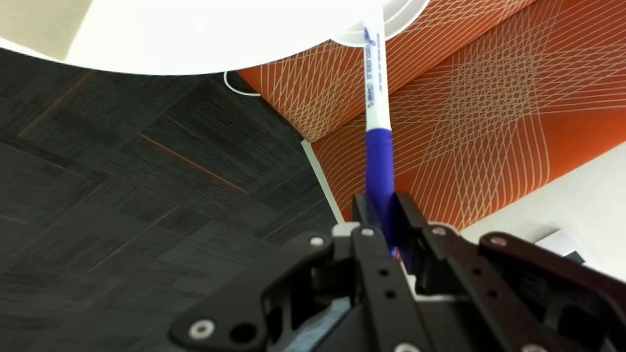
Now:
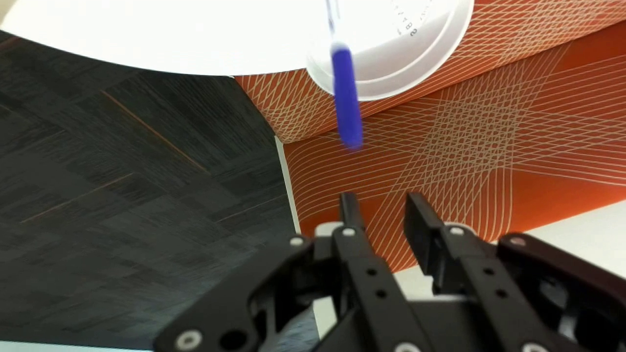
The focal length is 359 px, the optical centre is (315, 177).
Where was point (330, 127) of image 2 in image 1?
[351, 116]
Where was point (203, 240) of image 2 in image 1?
[253, 260]
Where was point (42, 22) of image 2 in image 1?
[97, 48]
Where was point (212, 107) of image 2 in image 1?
[238, 127]
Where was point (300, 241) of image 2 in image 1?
on the gripper
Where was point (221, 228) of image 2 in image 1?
[268, 244]
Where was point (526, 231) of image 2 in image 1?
[568, 170]
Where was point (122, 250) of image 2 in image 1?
[181, 282]
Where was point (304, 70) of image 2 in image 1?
[316, 65]
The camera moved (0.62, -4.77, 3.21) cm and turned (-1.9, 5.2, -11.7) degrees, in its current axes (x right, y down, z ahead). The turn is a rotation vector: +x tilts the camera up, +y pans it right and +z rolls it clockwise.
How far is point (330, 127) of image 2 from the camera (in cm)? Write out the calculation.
Same point in image 1: (351, 116)
Lens distortion: small
Without the rotation = (351, 116) rotated by (1.9, -5.2, 11.7) degrees = (331, 109)
Shift in y = 109 - 127 = -18 px
Pixels from centre = 109 - 177 = -68 px
Depth = (focal length * move down - pixels from centre * move ahead) / shift = (359 * (-4.77) - (-68) * 3.21) / (-18) = (-1712.43 - (-218.28)) / (-18) = -1494.15 / (-18) = 83.0 cm
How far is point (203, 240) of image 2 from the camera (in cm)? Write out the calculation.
Same point in image 1: (253, 260)
Lens distortion: small
Without the rotation = (253, 260) rotated by (1.9, -5.2, 11.7) degrees = (205, 231)
Shift in y = 231 - 240 = -9 px, too small to triangulate
Depth by eye ≈ 207.3 cm
